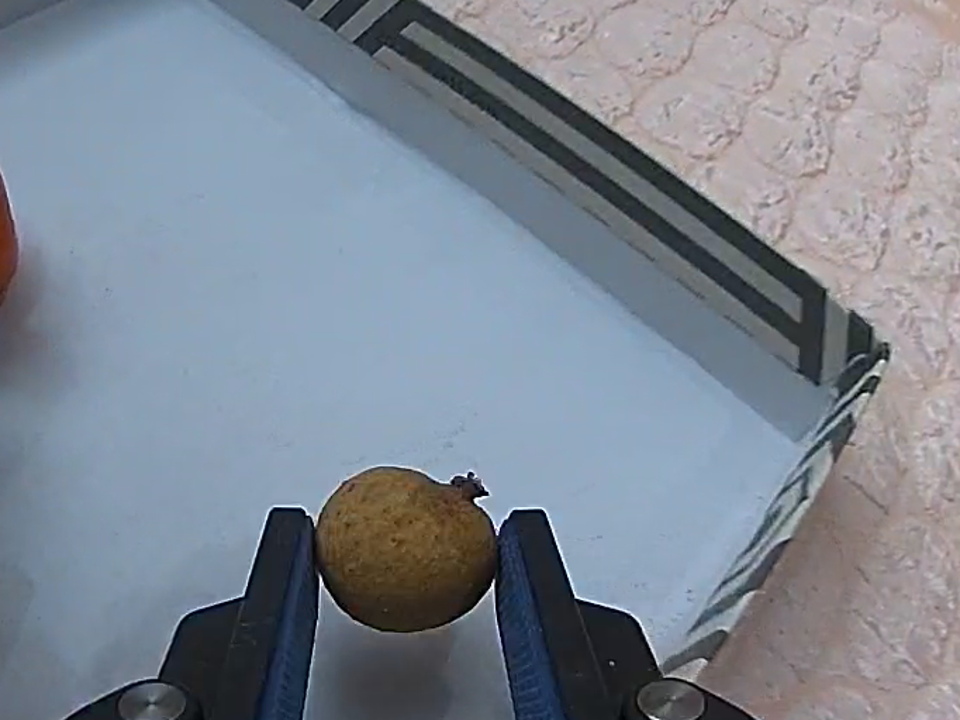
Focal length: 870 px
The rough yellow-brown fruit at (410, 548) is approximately 0.024 metres in width.
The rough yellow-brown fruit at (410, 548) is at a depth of 0.110 metres.
